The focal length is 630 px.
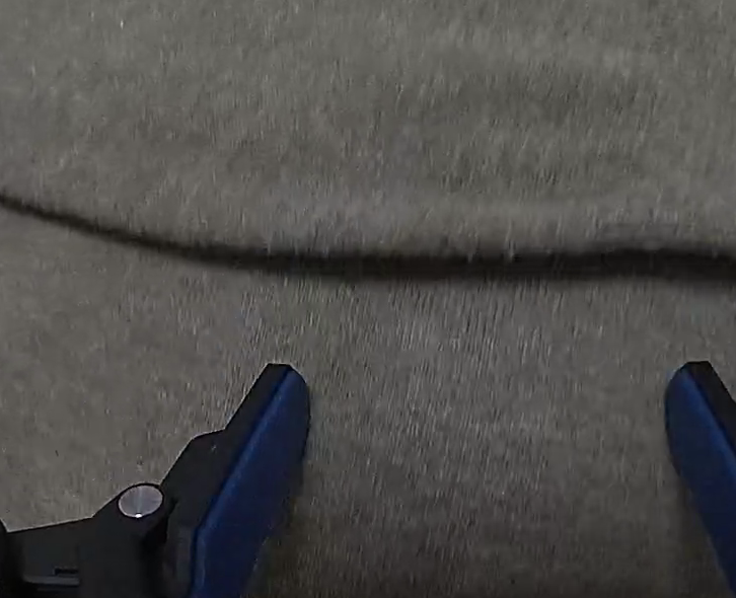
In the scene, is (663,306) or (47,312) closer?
(663,306)

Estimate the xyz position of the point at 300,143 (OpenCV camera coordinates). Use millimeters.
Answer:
(-15, -34, 134)

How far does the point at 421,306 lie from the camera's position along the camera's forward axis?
5.03 inches

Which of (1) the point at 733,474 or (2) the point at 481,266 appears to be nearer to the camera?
(1) the point at 733,474

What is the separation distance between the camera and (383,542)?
0.114 meters

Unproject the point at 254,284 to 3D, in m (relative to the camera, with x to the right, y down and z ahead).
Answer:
(-0.025, -0.003, 0.138)

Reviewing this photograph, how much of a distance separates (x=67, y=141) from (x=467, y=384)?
0.119 m

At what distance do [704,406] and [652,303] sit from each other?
0.100 feet

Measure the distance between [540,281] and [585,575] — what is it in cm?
6.0

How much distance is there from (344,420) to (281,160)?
0.185ft

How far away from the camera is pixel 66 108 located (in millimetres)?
155

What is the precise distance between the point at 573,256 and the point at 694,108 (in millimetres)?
45

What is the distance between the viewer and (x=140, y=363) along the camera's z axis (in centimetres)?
13.7

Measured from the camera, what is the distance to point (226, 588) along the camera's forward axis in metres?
0.078

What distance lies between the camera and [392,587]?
11.1cm

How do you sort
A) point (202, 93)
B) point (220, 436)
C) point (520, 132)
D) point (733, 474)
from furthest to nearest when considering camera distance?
1. point (202, 93)
2. point (520, 132)
3. point (220, 436)
4. point (733, 474)

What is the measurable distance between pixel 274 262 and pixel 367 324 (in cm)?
2.6

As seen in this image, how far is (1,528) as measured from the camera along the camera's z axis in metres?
0.079

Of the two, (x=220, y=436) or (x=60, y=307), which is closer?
(x=220, y=436)

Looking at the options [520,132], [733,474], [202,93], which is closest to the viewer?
[733,474]

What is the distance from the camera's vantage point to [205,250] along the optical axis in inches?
5.62

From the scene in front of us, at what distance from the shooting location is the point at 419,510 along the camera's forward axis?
0.376 feet

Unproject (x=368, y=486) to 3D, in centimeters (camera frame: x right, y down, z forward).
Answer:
(-0.1, 3.6, 11.8)
